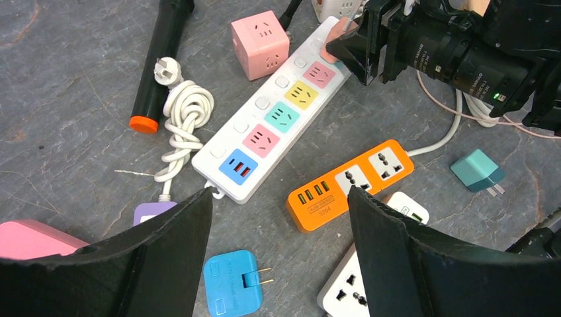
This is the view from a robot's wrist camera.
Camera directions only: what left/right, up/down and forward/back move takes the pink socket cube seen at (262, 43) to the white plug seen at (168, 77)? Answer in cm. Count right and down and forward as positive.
(-11.4, +4.7, -1.2)
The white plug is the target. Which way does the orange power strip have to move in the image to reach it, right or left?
left
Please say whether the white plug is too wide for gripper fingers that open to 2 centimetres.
Yes.
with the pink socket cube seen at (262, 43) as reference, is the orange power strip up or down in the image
down
